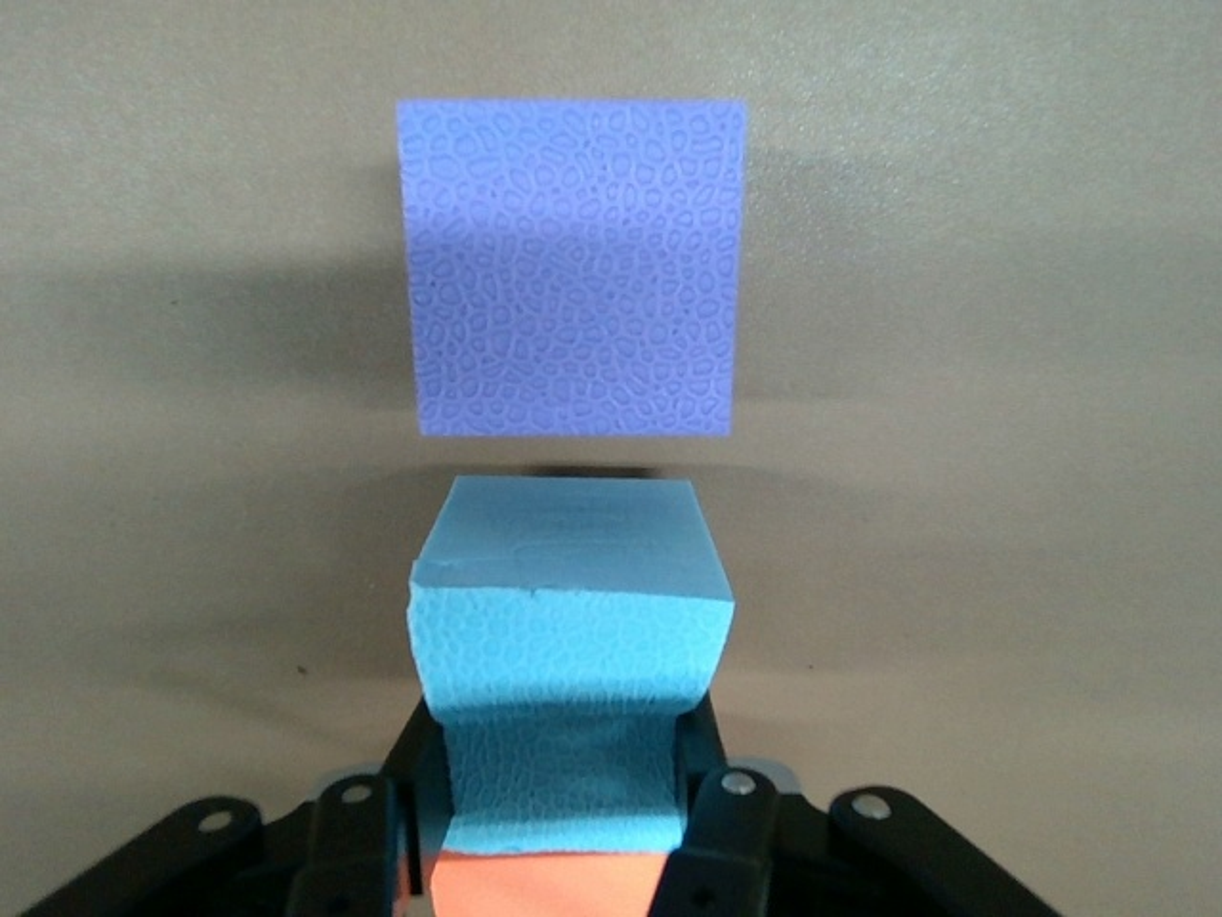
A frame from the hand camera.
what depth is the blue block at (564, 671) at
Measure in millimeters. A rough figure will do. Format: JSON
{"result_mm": 144}
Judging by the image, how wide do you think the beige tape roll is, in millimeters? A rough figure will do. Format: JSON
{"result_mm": null}
